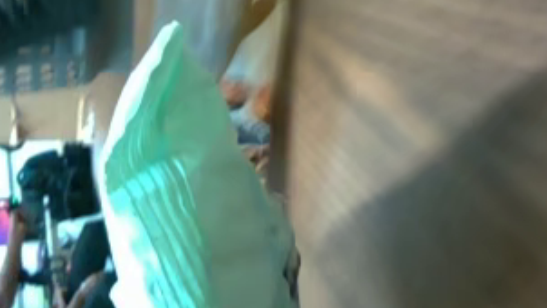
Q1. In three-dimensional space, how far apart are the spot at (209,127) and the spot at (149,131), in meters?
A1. 0.010 meters

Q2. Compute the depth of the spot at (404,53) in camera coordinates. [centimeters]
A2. 16.0 centimeters

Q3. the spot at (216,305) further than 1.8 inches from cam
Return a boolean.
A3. true

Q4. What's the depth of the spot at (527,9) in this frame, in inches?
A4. 4.8 inches

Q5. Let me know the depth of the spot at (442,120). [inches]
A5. 5.8 inches

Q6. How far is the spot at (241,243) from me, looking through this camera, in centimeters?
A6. 8.1 centimeters

